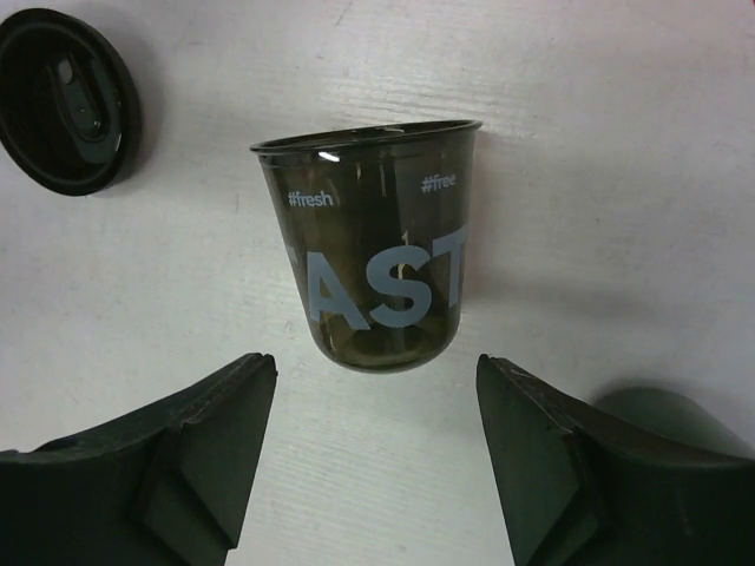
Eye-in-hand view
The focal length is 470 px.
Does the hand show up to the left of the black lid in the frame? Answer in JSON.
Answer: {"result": false}
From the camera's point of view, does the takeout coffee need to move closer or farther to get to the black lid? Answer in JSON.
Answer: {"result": "farther"}
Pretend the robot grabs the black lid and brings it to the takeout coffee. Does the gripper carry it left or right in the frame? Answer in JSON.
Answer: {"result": "right"}
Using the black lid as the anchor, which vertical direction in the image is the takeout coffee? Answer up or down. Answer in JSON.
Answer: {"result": "down"}
